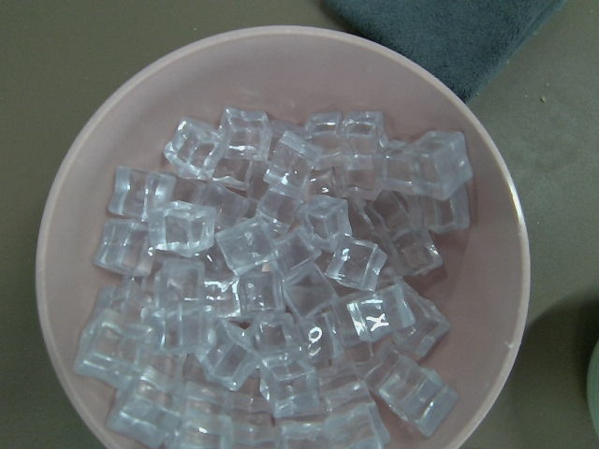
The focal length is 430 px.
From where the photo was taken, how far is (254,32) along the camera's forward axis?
0.600ft

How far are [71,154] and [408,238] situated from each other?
0.163 metres

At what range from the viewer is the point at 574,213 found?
280 millimetres

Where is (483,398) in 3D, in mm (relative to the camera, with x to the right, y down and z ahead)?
(73, 71, 173)

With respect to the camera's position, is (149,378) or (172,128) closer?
(149,378)

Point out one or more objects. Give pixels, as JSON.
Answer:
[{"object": "clear ice cubes", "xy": [280, 280]}]

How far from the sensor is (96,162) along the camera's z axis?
0.625ft

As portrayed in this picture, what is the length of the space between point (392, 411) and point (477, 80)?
20.2 centimetres

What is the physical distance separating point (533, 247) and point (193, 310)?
0.703 feet

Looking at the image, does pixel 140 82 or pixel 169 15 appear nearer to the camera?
pixel 140 82

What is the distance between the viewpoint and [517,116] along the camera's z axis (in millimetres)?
285

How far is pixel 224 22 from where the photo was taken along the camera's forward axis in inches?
11.25

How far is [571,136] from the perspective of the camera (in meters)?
0.284

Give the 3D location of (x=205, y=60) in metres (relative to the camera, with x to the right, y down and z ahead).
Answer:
(-0.041, -0.071, 0.188)

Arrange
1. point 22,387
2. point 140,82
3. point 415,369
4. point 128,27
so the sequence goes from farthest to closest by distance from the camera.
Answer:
point 128,27 > point 22,387 > point 415,369 > point 140,82

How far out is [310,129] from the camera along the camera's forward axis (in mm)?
232

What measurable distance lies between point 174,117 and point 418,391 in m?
0.174

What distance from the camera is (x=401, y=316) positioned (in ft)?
0.667
